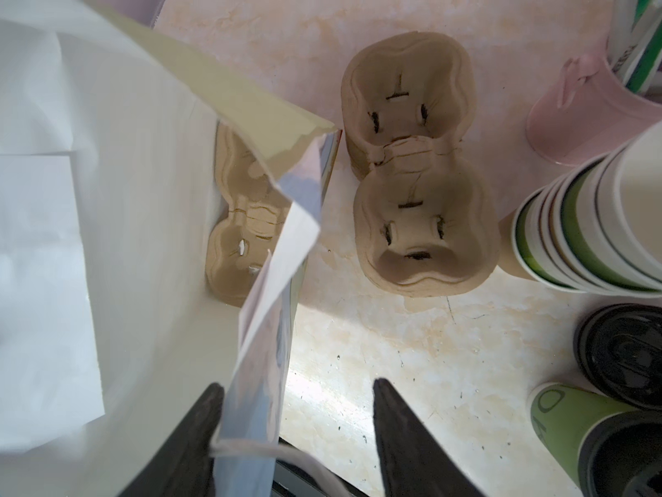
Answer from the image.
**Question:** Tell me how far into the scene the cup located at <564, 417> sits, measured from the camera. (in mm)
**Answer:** Close to 267 millimeters.

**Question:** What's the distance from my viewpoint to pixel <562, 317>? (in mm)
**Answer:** Roughly 336 millimeters from the viewpoint.

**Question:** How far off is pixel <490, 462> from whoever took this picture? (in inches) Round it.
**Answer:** Close to 13 inches.

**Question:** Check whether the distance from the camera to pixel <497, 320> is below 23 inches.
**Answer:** Yes.

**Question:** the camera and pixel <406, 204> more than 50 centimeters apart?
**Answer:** No.

